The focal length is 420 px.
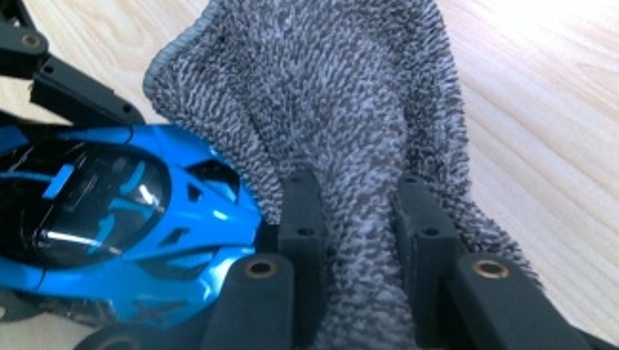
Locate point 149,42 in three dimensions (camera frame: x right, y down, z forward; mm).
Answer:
(-109, -91, 284)

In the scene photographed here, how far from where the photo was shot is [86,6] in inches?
12.65

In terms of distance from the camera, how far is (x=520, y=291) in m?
0.063

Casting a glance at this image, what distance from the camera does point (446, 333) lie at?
0.073m

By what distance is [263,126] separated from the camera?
0.118 meters

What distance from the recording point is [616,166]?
0.180 m

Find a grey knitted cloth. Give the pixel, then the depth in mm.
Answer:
(339,94), 107 mm

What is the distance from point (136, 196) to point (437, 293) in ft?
0.294

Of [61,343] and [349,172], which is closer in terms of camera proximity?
[349,172]

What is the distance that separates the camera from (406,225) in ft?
0.263

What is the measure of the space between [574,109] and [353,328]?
0.179m

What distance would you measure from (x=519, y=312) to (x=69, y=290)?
112mm

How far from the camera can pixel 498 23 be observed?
9.31 inches

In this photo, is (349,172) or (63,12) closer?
(349,172)

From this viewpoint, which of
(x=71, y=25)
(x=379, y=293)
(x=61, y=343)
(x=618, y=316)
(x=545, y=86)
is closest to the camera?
(x=379, y=293)

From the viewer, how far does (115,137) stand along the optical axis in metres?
0.141

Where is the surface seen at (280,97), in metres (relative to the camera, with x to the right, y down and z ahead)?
(-0.008, -0.021, 0.115)

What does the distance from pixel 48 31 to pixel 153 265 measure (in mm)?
285
